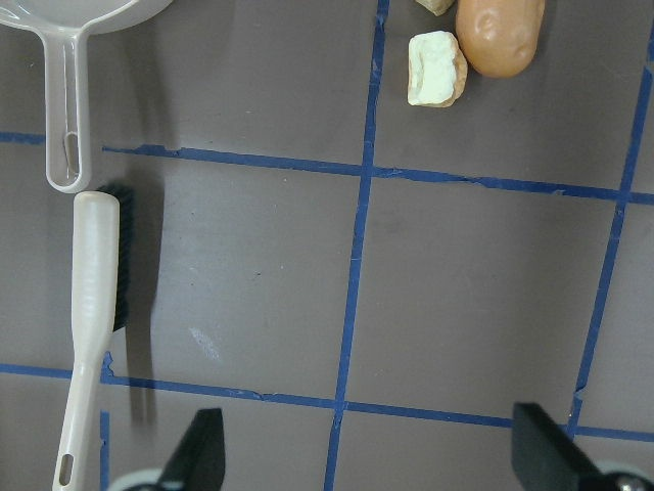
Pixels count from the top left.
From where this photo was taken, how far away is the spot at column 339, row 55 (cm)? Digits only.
42.2

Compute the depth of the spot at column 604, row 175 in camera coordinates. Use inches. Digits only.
17.0

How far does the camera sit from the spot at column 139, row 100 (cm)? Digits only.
43.7

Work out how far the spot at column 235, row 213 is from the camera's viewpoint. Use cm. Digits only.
45.3

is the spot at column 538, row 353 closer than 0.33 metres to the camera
no

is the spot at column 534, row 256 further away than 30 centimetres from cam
yes

